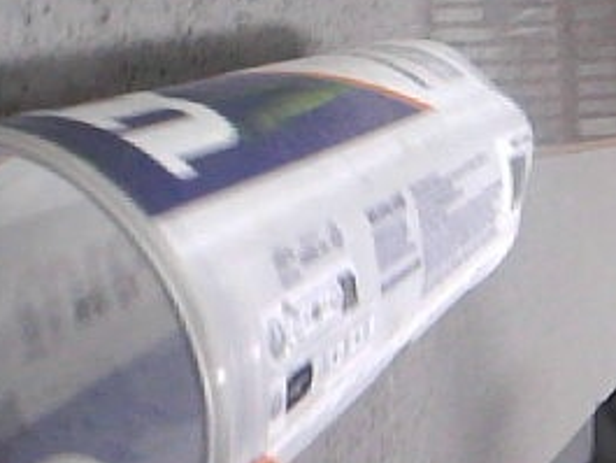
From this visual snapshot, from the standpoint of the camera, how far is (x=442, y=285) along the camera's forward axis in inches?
9.35

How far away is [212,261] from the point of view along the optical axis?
15.9 centimetres

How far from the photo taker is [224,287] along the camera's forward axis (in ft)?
0.522

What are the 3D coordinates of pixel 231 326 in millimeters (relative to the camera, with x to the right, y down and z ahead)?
(-11, 13, 159)

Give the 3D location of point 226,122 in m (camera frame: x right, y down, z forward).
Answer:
(-0.013, -0.018, 0.188)

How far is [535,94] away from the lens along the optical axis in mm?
580

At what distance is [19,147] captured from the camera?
0.157 m

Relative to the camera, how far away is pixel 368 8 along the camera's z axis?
1.238 feet

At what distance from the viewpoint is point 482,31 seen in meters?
0.492

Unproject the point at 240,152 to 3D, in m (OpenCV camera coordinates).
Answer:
(-0.011, -0.013, 0.182)

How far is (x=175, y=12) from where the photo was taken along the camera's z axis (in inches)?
10.63

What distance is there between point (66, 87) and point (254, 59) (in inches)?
3.26

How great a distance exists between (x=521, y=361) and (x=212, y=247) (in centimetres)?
41.6

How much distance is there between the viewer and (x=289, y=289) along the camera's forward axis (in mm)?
175
